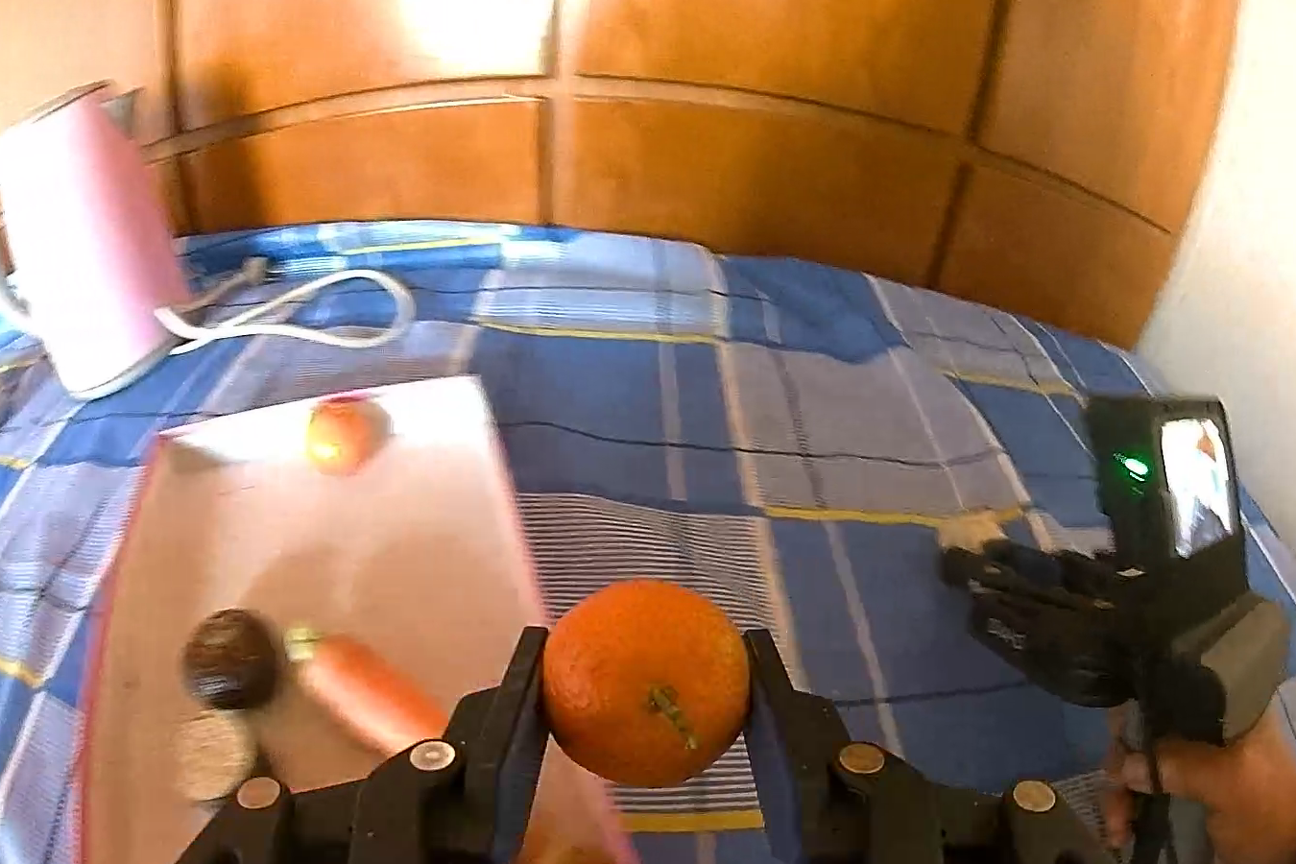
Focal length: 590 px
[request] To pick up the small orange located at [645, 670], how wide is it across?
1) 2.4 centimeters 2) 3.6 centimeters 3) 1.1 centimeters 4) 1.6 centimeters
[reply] 2
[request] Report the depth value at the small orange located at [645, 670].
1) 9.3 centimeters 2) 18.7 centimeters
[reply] 1
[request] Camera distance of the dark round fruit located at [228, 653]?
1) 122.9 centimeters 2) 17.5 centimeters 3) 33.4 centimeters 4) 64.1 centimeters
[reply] 2
